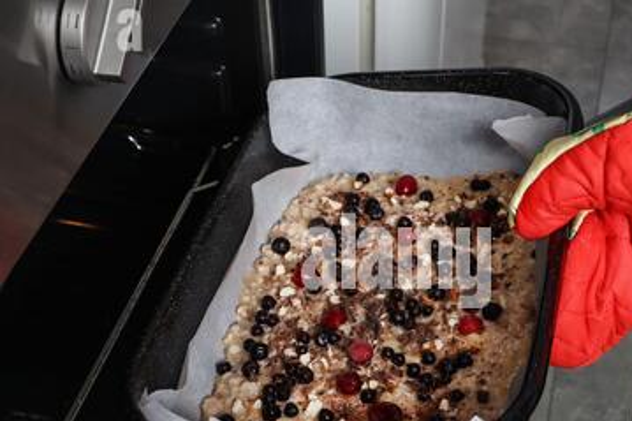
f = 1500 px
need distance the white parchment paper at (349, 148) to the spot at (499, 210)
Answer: Taking depth into account, the white parchment paper at (349, 148) and the spot at (499, 210) are 11.5cm apart.
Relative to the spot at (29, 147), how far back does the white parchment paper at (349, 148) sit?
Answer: Compared with the spot at (29, 147), the white parchment paper at (349, 148) is farther from the lens by 29.8cm.
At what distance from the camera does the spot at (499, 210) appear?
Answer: From the look of it, the spot at (499, 210) is 103.1cm from the camera.
